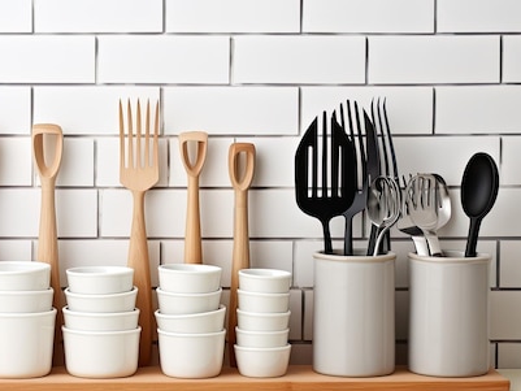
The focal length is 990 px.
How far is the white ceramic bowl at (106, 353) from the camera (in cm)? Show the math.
Opposite edges: (64, 351), (139, 351)
Actual span ≈ 10.3 cm
Span in the image = 139 - 64 = 75 px
Distance from the camera = focal length × actual span / span in the image = 990 × 10.3 / 75 = 136.0 cm
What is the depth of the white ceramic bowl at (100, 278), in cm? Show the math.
Opposite edges: (67, 281), (133, 279)
Actual span ≈ 9.1 cm
Span in the image = √((133 - 67)² + (281 - 279)²) = 66 px
Distance from the camera = focal length × actual span / span in the image = 990 × 9.1 / 66 = 136.5 cm
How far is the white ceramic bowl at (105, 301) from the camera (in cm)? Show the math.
Opposite edges: (66, 300), (136, 299)
Actual span ≈ 9.6 cm
Span in the image = √((136 - 66)² + (300 - 299)²) = 70 px
Distance from the camera = focal length × actual span / span in the image = 990 × 9.6 / 70 = 135.8 cm
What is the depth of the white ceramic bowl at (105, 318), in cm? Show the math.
Opposite edges: (63, 319), (138, 321)
Actual span ≈ 10.3 cm
Span in the image = √((138 - 63)² + (321 - 319)²) = 75 px
Distance from the camera = focal length × actual span / span in the image = 990 × 10.3 / 75 = 136.0 cm
